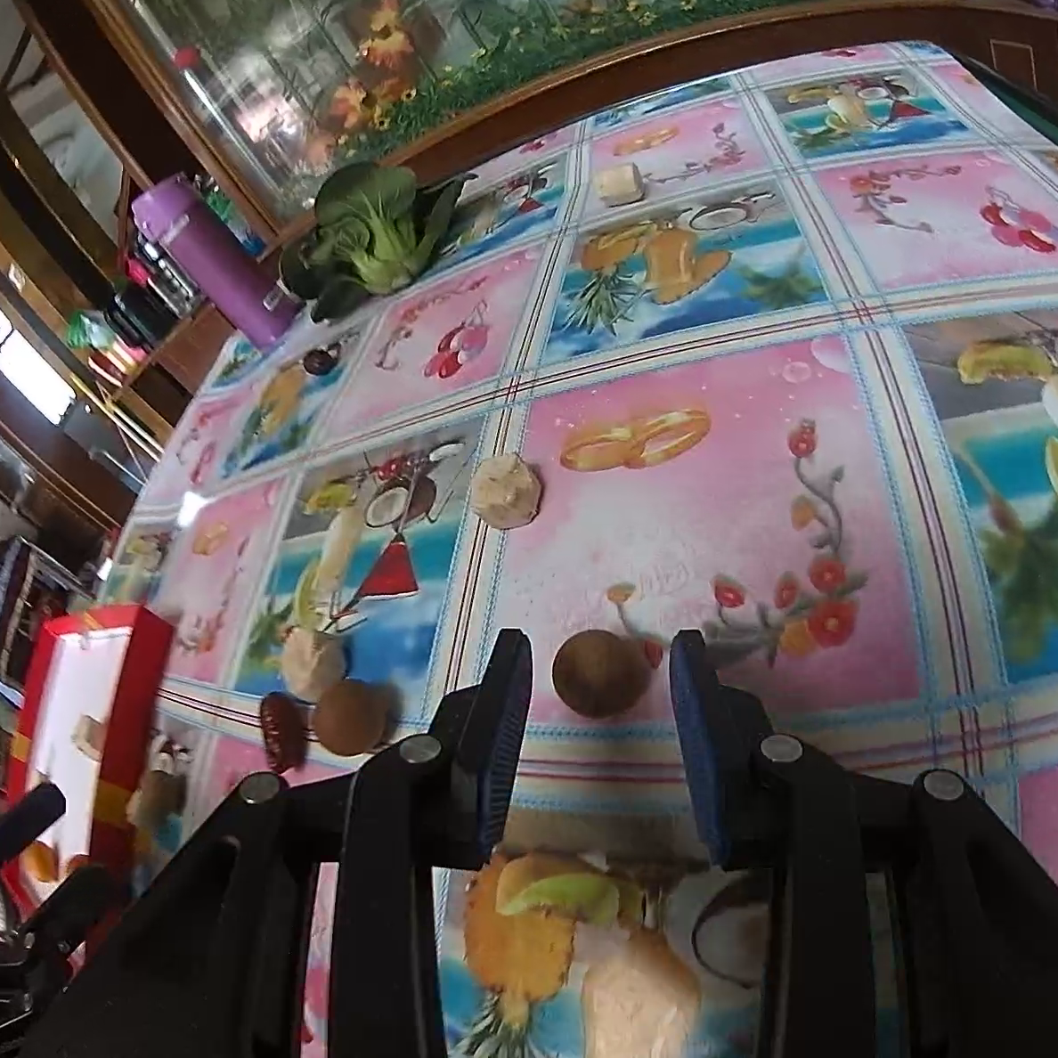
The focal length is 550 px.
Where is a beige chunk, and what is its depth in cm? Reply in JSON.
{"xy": [504, 492], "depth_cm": 18.1}
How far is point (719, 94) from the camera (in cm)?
34.3
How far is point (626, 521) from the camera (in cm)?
17.0
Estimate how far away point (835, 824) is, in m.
0.059
